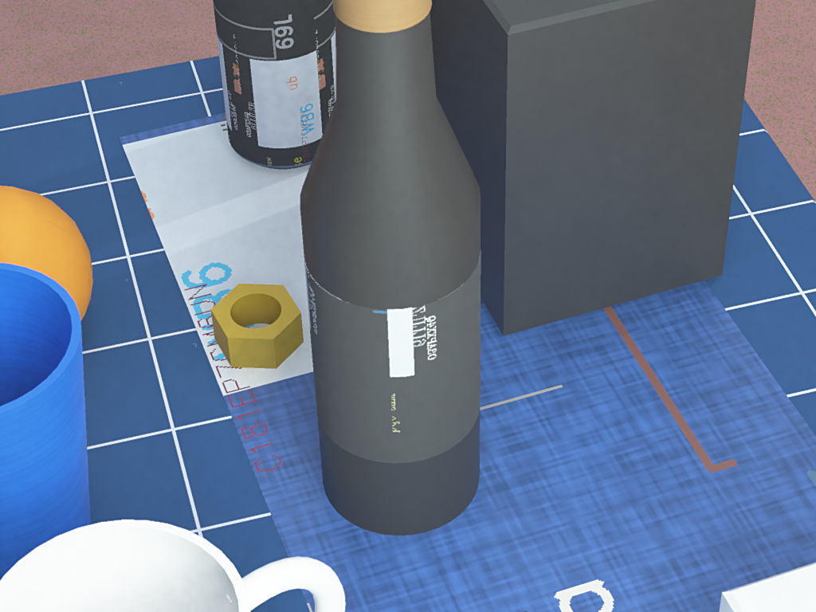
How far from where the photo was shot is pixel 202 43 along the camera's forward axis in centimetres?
228.6

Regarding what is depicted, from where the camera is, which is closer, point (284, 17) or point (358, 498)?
point (358, 498)

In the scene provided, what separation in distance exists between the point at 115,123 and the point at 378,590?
0.307 meters

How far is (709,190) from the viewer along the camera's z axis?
0.751m

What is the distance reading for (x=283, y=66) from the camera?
0.806 metres

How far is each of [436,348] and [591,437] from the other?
0.391 ft

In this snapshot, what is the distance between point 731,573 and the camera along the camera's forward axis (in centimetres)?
67.5

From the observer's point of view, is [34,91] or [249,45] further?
[34,91]

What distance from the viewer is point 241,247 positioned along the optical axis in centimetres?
81.1

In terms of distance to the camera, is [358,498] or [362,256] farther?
[358,498]

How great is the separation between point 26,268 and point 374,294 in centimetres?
12.6

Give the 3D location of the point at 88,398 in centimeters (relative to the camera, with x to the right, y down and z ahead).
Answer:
(-12.8, 3.7, 74.8)

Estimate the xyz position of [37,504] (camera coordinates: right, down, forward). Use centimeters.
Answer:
(-12.6, 6.8, 63.7)

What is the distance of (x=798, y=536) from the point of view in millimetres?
686

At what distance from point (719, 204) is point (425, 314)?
0.628ft

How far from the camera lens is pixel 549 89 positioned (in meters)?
0.686

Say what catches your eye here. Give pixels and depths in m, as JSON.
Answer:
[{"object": "nut", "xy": [255, 311], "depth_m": 0.771}]

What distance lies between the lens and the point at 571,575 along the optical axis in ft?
2.217
